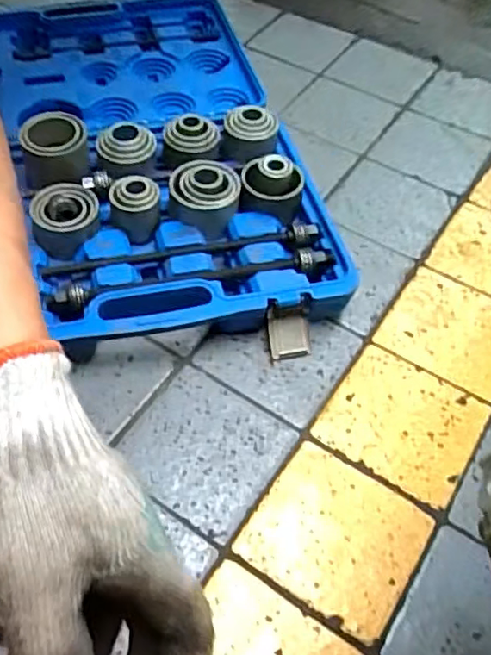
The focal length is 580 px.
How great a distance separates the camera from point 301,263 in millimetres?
719

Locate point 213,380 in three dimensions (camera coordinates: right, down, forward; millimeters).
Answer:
(-38, 62, 662)

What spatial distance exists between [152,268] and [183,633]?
0.518 metres

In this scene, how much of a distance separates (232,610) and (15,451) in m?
0.369

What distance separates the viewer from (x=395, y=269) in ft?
2.598

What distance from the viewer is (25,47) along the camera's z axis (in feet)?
3.225

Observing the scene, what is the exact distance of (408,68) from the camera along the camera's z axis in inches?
41.89

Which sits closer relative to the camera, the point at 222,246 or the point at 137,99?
the point at 222,246

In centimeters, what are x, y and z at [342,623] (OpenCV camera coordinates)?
(8.4, 26.3, 51.8)

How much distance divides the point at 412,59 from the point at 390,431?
2.383 ft

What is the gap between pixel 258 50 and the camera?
1.090 metres

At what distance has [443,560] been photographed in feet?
1.856

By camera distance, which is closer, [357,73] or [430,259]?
[430,259]

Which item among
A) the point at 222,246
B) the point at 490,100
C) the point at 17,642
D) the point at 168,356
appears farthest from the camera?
the point at 490,100

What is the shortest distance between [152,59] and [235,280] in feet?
1.673

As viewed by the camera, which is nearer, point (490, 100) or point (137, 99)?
point (137, 99)

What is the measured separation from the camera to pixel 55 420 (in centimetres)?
23.2

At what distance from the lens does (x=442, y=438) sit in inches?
25.50

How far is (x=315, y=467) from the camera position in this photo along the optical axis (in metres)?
0.609

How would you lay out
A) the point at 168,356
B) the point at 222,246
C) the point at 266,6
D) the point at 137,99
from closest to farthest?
1. the point at 168,356
2. the point at 222,246
3. the point at 137,99
4. the point at 266,6

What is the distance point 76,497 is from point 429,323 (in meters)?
0.599

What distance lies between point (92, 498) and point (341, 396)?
474 millimetres

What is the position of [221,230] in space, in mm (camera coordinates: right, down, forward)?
(-32, -119, 743)
